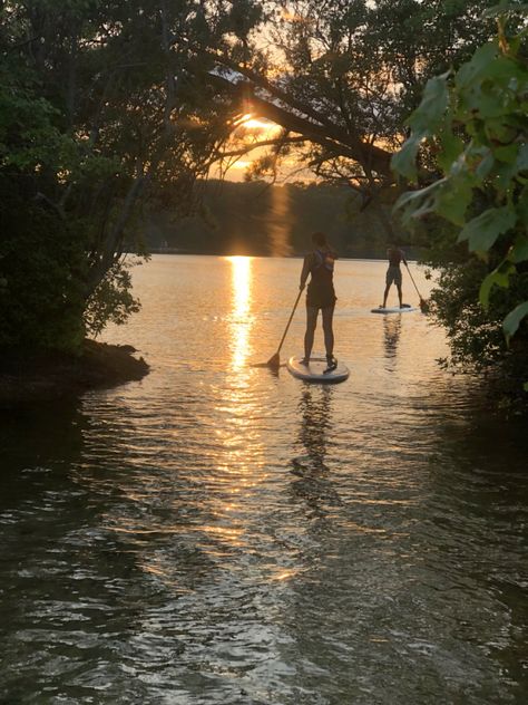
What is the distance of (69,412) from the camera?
14.0 meters

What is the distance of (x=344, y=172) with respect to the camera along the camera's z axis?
2680 cm

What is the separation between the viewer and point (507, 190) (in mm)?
2215

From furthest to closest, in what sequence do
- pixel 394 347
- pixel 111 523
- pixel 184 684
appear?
pixel 394 347, pixel 111 523, pixel 184 684

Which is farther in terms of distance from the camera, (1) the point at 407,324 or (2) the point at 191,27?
(1) the point at 407,324

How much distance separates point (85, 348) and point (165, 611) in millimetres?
12095

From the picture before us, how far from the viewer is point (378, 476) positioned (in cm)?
1020

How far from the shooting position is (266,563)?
281 inches

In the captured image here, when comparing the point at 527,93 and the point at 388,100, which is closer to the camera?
the point at 527,93

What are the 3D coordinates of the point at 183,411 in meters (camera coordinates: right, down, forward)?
(-1.15, 0.83, 14.01)

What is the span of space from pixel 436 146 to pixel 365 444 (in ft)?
32.0

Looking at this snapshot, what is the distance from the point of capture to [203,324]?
1212 inches

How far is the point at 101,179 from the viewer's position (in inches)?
629

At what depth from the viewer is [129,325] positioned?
28656mm

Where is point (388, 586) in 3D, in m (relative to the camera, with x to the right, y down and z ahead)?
(0.84, 1.59, 6.68)

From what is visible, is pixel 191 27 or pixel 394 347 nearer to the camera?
pixel 191 27

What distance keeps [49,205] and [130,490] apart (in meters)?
9.35

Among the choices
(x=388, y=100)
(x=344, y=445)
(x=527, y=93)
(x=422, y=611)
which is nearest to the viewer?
(x=527, y=93)

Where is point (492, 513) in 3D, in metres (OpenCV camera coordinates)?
(2.05, 1.44, 8.80)

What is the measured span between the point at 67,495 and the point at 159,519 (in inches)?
45.1

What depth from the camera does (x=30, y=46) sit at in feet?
54.9

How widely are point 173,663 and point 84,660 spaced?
1.58 ft

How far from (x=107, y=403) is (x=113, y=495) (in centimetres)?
587
